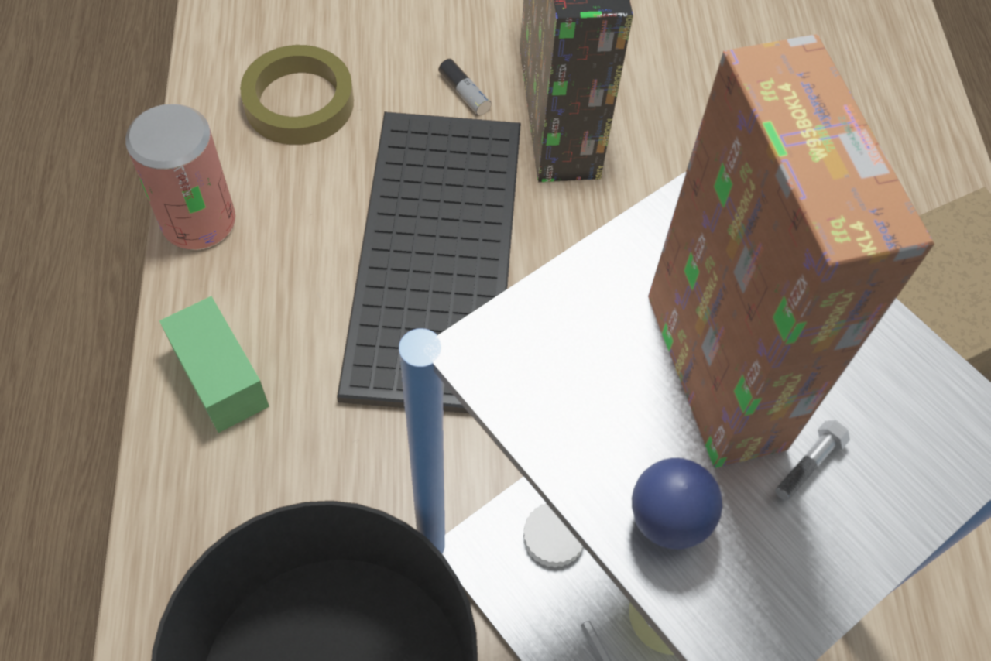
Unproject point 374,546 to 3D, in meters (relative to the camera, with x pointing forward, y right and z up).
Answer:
(0.751, -0.087, -0.154)

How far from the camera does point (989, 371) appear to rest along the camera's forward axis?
2.919ft

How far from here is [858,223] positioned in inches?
13.71

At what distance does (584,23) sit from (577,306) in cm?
35.1

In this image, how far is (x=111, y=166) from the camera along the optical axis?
6.996ft

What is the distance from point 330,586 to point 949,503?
45.5cm

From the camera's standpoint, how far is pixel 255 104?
97.6cm

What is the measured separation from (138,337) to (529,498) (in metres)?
0.35

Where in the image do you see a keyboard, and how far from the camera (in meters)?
[428,243], 0.916 meters

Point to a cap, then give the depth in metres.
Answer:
(549, 539), 0.783 metres

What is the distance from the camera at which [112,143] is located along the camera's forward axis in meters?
2.16

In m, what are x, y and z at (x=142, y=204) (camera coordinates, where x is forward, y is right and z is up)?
(2.088, -0.701, 0.250)

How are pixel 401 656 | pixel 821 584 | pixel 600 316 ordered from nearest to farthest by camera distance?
1. pixel 821 584
2. pixel 600 316
3. pixel 401 656

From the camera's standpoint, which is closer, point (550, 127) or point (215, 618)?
point (215, 618)

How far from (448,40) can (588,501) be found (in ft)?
2.26

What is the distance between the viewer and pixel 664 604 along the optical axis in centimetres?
46.0

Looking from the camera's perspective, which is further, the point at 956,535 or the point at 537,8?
the point at 537,8

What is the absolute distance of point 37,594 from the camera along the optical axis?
1.70 metres

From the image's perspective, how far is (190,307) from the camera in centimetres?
84.0
